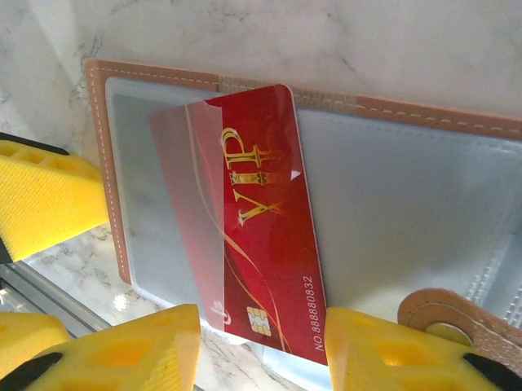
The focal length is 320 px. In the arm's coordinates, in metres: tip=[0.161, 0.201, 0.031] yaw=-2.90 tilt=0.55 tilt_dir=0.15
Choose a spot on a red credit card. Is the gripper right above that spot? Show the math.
Red credit card: pixel (269, 244)
Spot straight below the gripper: (279, 302)
Error right in the image ≈ -0.003 m
Error up in the image ≈ 0.020 m
Image right, in the arm's axes = (cos(yaw), sin(yaw)) = (cos(-2.90), sin(-2.90)) = (-0.971, -0.239)
Image up, in the arm's axes = (-sin(yaw), cos(yaw)) = (0.239, -0.971)
Move = error right * image right + error up * image up = -0.003 * (-0.971, -0.239) + 0.020 * (0.239, -0.971) = (0.008, -0.019) m
New position = tip + move = (0.161, 0.201) + (0.008, -0.019) = (0.169, 0.182) m
Distance to move = sqrt(0.008^2 + (-0.019)^2) = 0.021 m
Lined up (within 0.02 m)? 0.021 >= 0.02, so no
